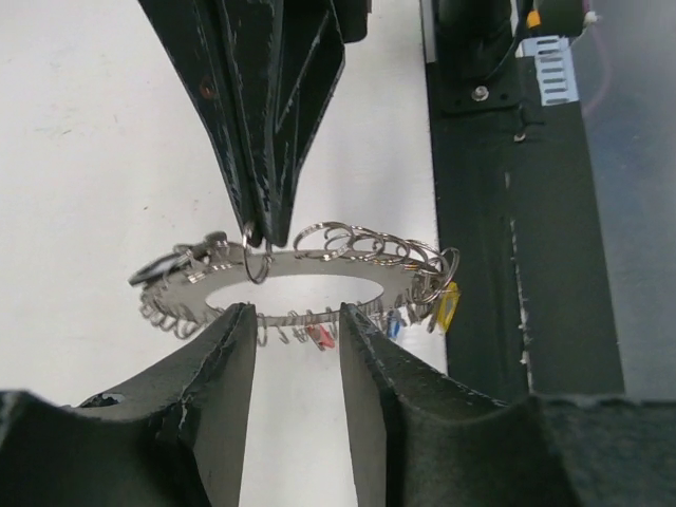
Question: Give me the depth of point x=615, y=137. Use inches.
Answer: ~16.0 in

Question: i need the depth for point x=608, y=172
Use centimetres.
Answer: ~40.1 cm

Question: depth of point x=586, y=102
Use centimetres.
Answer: ~41.9 cm

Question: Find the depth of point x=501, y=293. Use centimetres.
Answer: ~39.0 cm

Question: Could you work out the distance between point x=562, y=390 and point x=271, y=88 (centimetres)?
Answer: ~33.8 cm

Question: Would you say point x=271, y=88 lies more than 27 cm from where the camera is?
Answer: No

